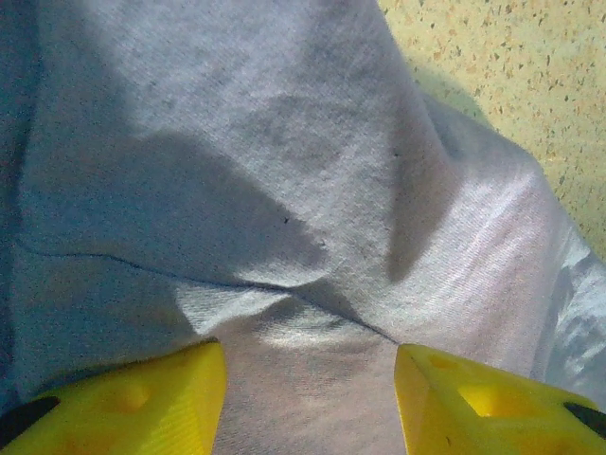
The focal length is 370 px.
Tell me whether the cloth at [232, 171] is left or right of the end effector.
Left.

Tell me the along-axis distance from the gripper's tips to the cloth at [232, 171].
10 millimetres.

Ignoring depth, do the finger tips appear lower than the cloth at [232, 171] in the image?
Yes.

